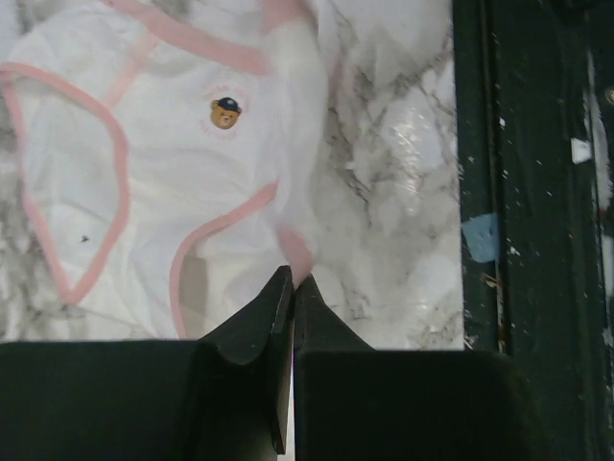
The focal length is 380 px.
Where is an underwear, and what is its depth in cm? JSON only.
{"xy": [169, 136], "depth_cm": 26.2}
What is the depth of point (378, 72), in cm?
26.2
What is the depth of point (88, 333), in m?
0.26
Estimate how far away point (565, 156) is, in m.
0.25
